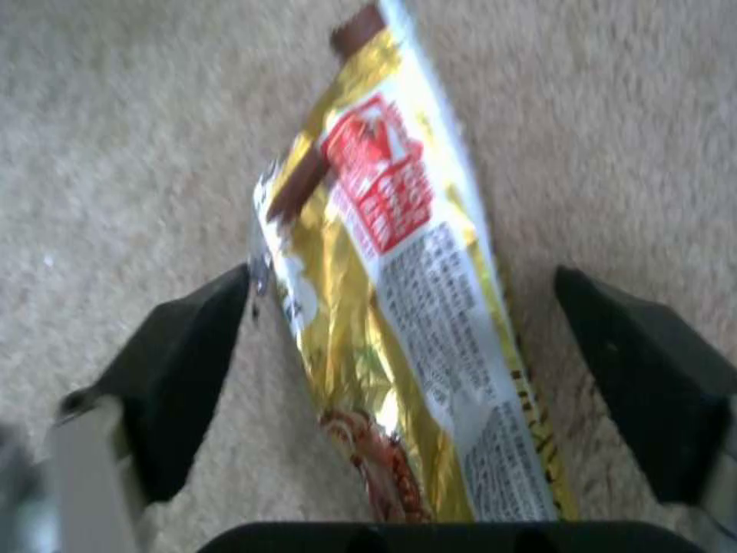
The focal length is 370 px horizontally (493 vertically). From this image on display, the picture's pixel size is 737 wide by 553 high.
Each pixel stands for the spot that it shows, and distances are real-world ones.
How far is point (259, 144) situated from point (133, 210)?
0.063 metres

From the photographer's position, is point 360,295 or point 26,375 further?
point 26,375

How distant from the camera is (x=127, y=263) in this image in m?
0.167

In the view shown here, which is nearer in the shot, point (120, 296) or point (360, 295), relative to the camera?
point (360, 295)

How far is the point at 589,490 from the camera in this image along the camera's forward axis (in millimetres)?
139

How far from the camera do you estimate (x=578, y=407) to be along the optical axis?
0.142m

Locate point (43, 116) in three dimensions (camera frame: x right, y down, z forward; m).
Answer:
(-0.159, -0.058, 0.180)

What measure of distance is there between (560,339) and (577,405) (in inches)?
0.78

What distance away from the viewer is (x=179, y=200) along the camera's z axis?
6.59 inches

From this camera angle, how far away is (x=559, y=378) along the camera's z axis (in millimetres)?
144

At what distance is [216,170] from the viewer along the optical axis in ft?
0.547

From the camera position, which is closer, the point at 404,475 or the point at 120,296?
the point at 404,475

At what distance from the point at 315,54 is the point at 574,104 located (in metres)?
0.111

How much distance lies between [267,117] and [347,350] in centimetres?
9.2

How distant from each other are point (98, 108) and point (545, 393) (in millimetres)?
221

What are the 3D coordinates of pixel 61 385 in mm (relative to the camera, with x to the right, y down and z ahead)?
(-136, 36, 163)

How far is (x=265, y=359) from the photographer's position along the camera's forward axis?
15.3 cm

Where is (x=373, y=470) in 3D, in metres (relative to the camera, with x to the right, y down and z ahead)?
(0.001, 0.048, 0.122)

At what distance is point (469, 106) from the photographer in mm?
157

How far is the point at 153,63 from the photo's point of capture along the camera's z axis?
176 millimetres
